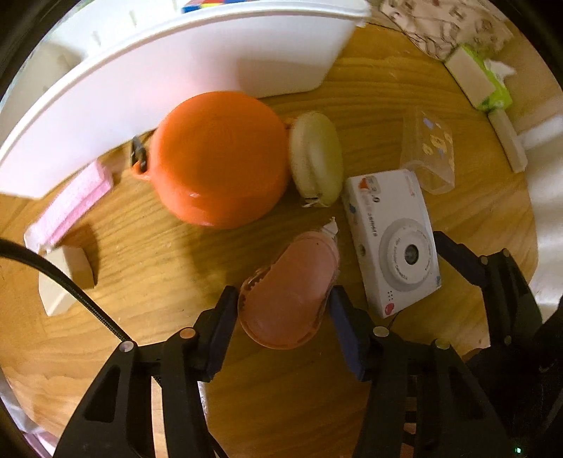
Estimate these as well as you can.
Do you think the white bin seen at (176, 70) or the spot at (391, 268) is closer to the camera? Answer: It's the white bin seen at (176, 70).
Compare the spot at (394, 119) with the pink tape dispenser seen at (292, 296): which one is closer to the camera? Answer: the pink tape dispenser seen at (292, 296)
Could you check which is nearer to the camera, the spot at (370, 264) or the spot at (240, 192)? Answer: I'd say the spot at (240, 192).
